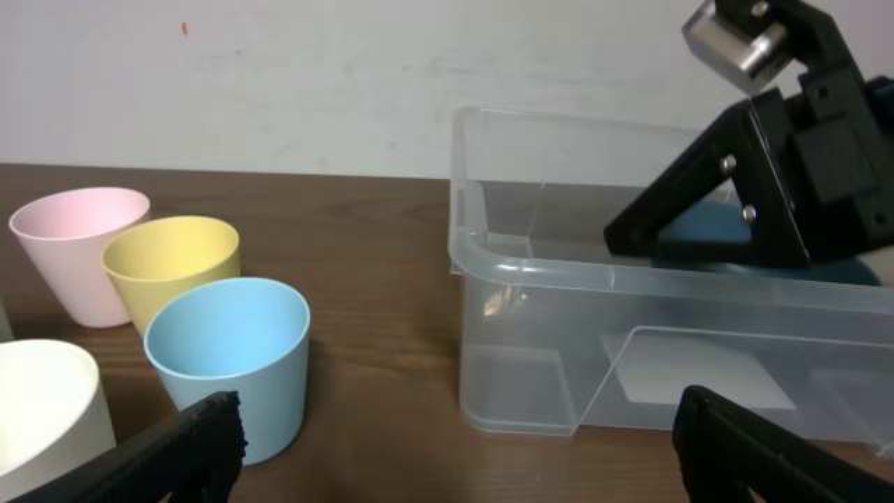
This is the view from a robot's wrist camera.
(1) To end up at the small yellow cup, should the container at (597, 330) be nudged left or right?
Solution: left
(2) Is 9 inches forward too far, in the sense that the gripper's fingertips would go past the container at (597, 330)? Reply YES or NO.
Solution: YES.
